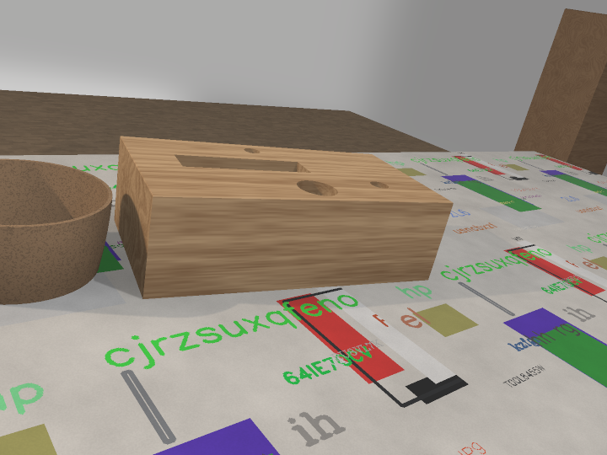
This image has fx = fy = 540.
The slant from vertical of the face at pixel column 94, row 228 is 4 deg.
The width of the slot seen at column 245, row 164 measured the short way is 2.4 cm.
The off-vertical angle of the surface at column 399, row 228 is 0 deg.
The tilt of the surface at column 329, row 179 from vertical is 89 deg.
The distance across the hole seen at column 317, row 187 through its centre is 2.8 cm.
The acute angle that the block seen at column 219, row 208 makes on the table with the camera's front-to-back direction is 59 deg.
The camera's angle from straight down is 68 deg.
